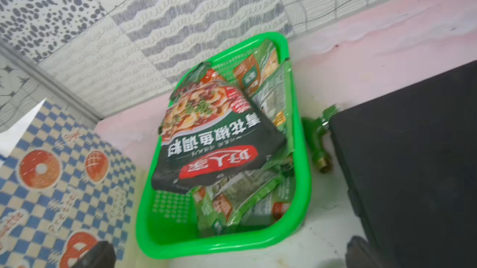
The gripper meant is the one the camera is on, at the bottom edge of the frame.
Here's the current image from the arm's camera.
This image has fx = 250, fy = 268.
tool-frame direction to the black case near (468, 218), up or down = down
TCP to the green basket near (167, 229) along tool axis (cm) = 20.7
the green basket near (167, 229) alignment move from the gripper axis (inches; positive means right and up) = -3.7, -9.5
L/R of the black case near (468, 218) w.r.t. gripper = right
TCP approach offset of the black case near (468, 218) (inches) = 3.5
